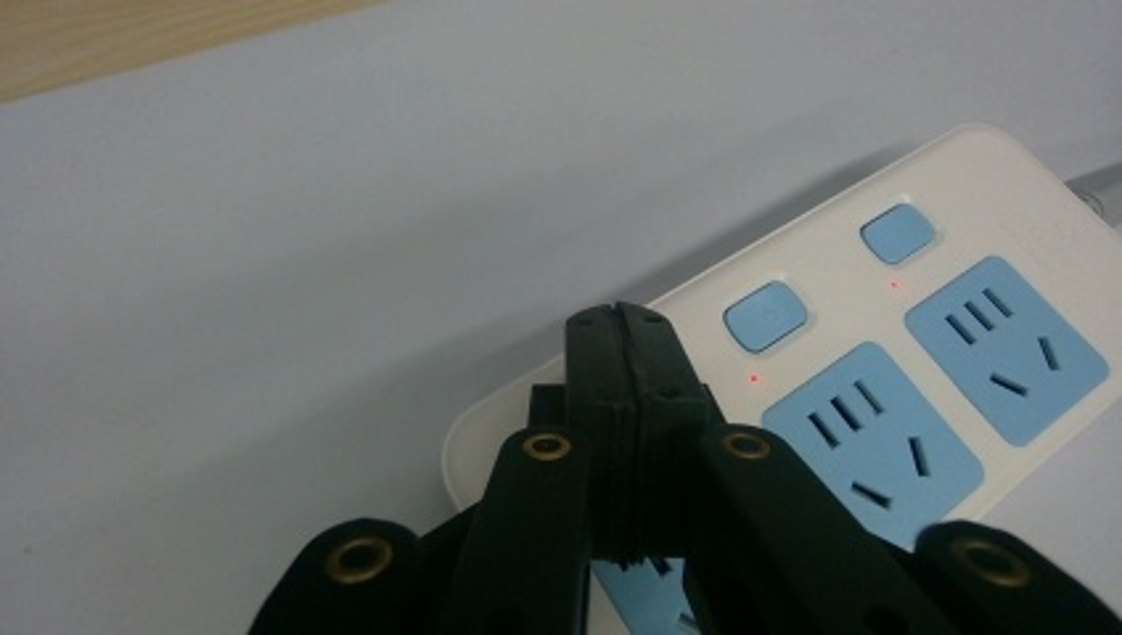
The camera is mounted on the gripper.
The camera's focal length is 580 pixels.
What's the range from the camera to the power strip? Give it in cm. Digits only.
13.1
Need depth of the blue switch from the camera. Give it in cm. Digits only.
12.2
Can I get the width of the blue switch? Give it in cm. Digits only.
1.1
